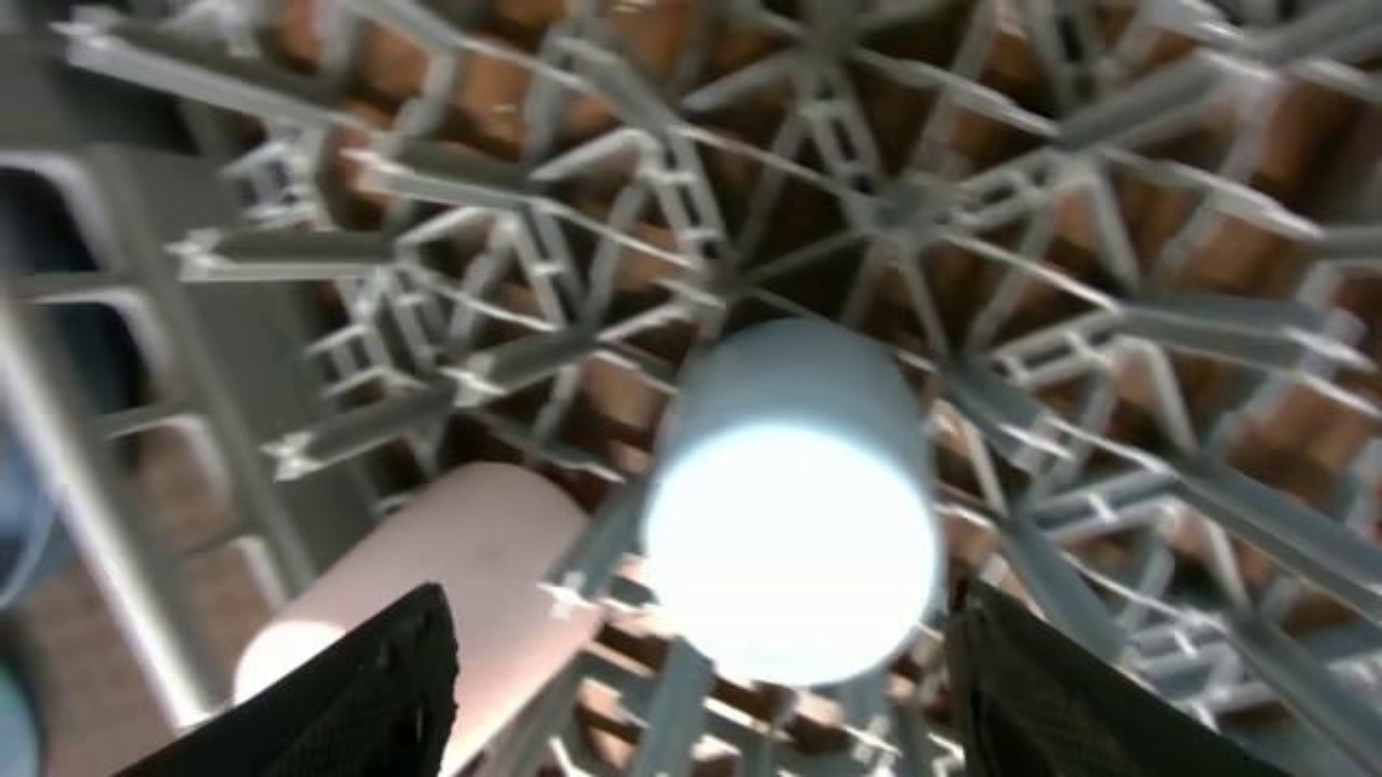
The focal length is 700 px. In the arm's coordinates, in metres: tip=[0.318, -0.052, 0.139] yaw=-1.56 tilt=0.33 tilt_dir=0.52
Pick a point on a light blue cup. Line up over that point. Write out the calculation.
Light blue cup: pixel (791, 508)
Going straight down, the gripper lands at: (724, 527)
Offset right in the picture: about 0.013 m
Offset up in the picture: about 0.005 m
Picture right, in the arm's axes = (cos(yaw), sin(yaw)) = (cos(-1.56), sin(-1.56)) = (0.011, -1.000)
Picture up, in the arm's axes = (-sin(yaw), cos(yaw)) = (1.000, 0.011)
Move = offset right * picture right + offset up * picture up = 0.013 * (0.011, -1.000) + 0.005 * (1.000, 0.011) = (0.005, -0.013) m
Goal = tip + move = (0.318, -0.052) + (0.005, -0.013) = (0.323, -0.065) m
Length of the move = sqrt(0.005^2 + (-0.013)^2) = 0.014 m
Already lined up (within 0.02 m)? 0.014 < 0.02, so yes
